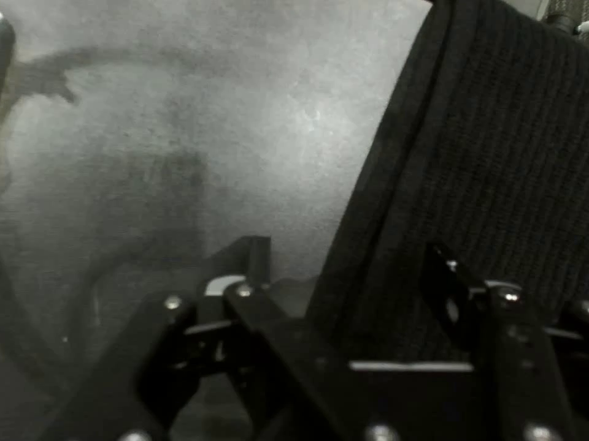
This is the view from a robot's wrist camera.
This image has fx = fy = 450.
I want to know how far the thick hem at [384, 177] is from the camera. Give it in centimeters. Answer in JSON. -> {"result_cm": 17}
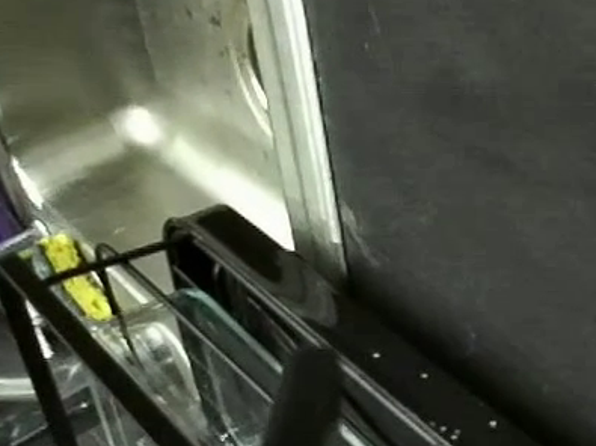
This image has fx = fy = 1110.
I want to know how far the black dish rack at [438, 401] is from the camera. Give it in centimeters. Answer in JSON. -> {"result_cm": 39}
